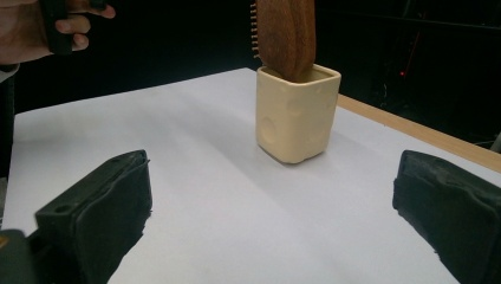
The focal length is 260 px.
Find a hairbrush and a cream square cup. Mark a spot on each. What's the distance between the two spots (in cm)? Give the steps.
Hairbrush: pixel (282, 18), depth ≈ 27.5 cm
Cream square cup: pixel (294, 104), depth ≈ 28.1 cm
Offset across the image ≈ 9.3 cm
Depth offset = 28.1 - 27.5 = 0.6 cm
Distance = sqrt(offset across the image^2 + depth offset^2) = sqrt(9.3^2 + 0.6^2) = 9.3 cm
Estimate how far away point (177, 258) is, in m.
0.219
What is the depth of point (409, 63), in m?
1.757
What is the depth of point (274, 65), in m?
0.307
